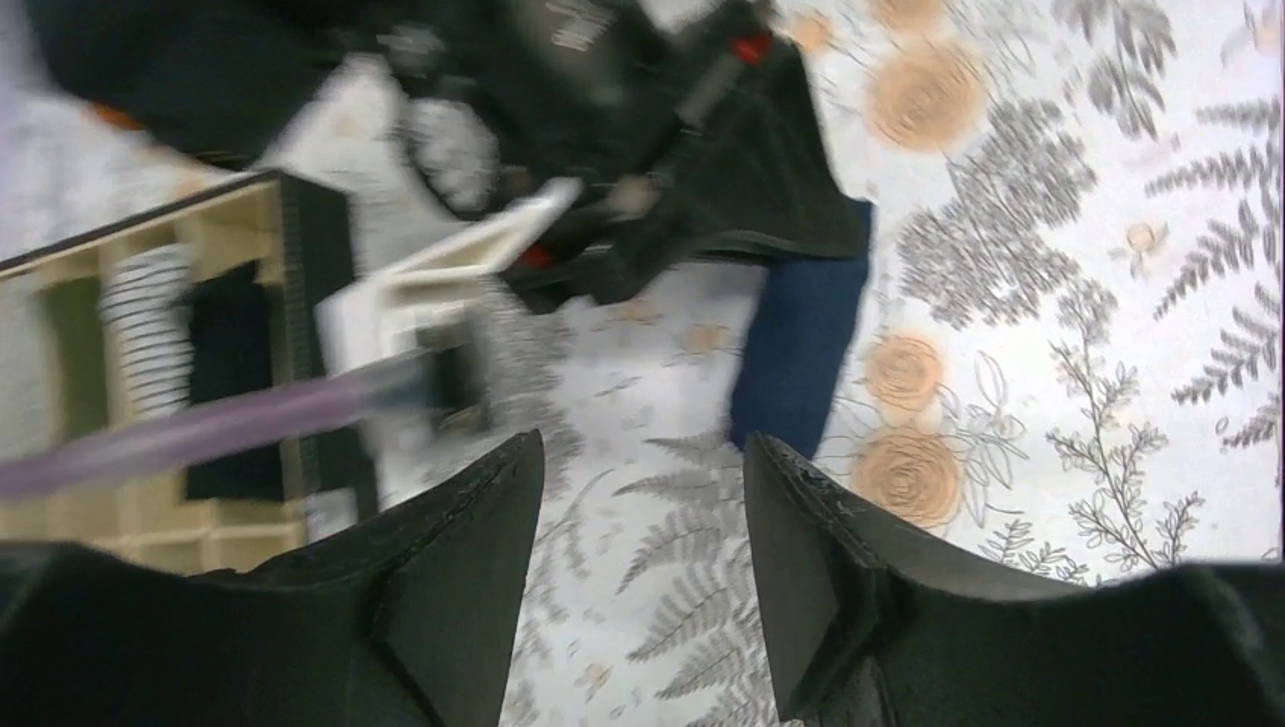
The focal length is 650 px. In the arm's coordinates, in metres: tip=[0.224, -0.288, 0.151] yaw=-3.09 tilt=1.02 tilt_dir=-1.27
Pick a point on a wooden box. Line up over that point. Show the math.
Wooden box: pixel (270, 218)
Spot straight below the gripper: (756, 443)
Error right in the picture ~ -0.217 m
Error up in the picture ~ 0.104 m
Picture right, in the arm's axes = (cos(yaw), sin(yaw)) = (cos(-3.09), sin(-3.09)) = (-0.999, -0.052)
Picture up, in the arm's axes = (-sin(yaw), cos(yaw)) = (0.052, -0.999)
Move = error right * picture right + error up * picture up = -0.217 * (-0.999, -0.052) + 0.104 * (0.052, -0.999) = (0.222, -0.093) m
New position = tip + move = (0.224, -0.288) + (0.222, -0.093) = (0.446, -0.381) m
Distance to move = sqrt(0.222**2 + (-0.093)**2) = 0.241 m
Already lined up (within 0.02 m)? 0.241 >= 0.02, so no
